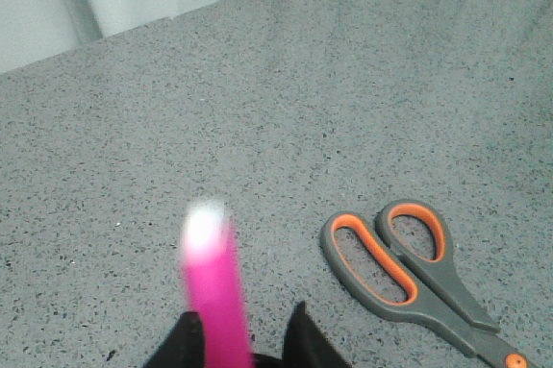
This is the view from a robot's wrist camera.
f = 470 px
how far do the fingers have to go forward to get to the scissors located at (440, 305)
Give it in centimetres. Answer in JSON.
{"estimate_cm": 12.4}
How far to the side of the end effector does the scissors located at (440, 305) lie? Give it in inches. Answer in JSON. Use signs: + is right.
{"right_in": 4.2}
